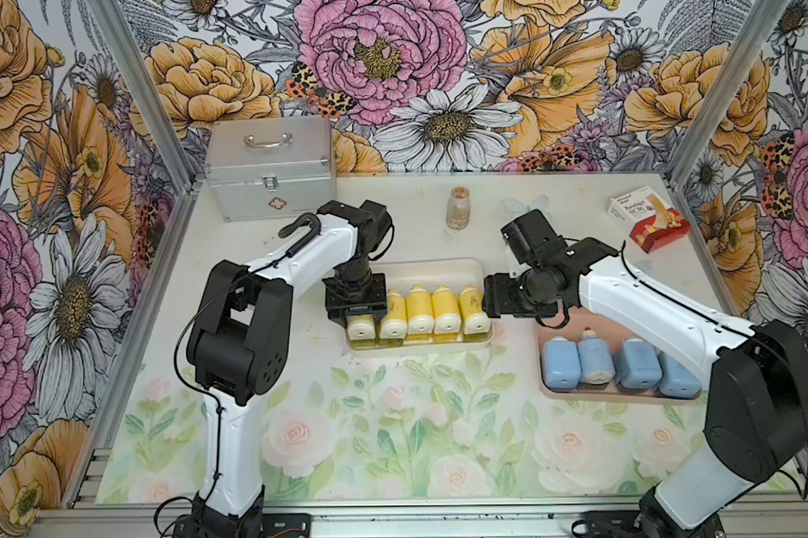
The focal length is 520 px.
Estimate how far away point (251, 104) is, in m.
1.125
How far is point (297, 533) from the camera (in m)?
0.758
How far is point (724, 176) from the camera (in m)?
1.104
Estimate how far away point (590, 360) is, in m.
0.855
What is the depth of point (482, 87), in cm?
109.5
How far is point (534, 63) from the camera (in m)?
1.053
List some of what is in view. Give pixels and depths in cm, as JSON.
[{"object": "blue sharpener with white nozzle", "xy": [596, 362], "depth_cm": 84.6}, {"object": "blue sharpener", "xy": [635, 371], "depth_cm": 84.8}, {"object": "small glass bottle brown cap", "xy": [458, 216], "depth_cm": 111.8}, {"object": "red white cardboard box", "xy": [654, 225], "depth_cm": 109.3}]
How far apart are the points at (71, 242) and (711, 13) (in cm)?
121.1
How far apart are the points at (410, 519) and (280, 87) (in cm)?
84.7
